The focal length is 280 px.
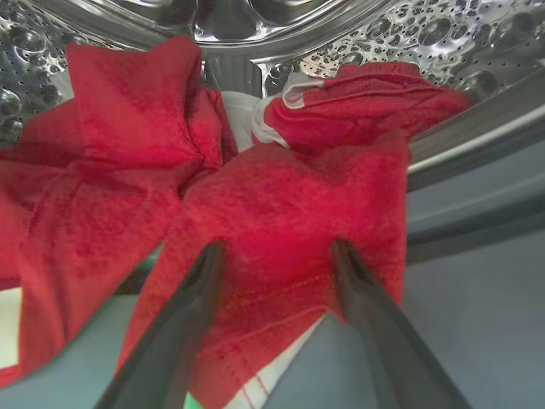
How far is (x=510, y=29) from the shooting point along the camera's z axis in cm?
21.2

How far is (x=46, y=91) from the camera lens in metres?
0.221

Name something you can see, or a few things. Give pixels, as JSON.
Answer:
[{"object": "red clothes", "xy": [274, 193]}]

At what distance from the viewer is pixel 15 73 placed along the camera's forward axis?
0.212 meters

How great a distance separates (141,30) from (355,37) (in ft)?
0.719

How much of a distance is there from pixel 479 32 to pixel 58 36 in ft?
1.208

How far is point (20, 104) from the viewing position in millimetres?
208

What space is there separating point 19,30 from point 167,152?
204 mm

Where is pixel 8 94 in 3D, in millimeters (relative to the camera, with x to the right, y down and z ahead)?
(-201, -84, 205)

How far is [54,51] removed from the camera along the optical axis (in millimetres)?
236

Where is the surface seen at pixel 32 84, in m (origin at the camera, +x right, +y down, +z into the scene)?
(-0.192, -0.096, 0.217)

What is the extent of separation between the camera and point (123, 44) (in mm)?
281

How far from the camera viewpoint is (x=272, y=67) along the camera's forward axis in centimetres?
30.0

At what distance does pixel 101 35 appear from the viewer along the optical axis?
273 millimetres
